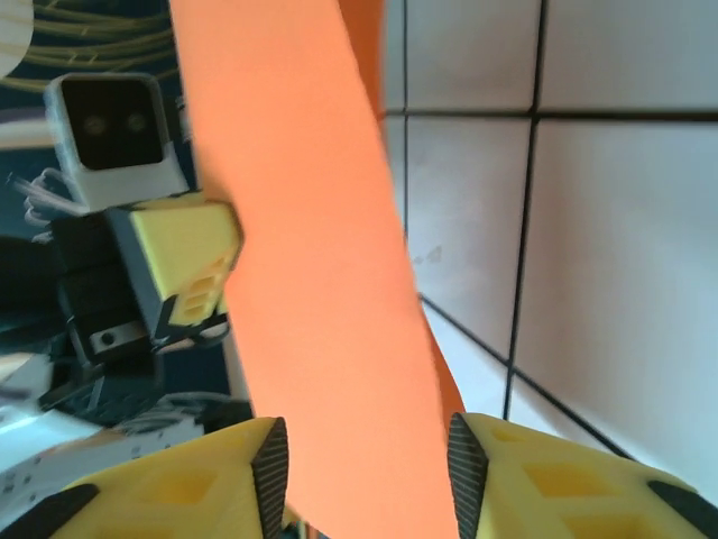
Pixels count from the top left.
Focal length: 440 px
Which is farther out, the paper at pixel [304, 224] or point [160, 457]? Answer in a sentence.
I think the paper at pixel [304, 224].
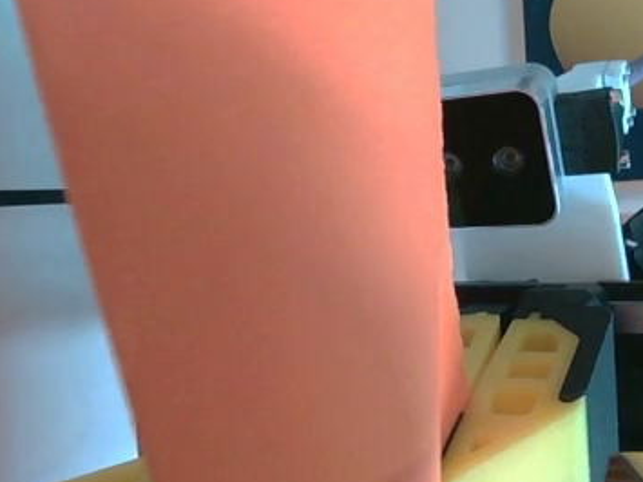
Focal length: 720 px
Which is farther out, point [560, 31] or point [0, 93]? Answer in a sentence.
I think point [560, 31].
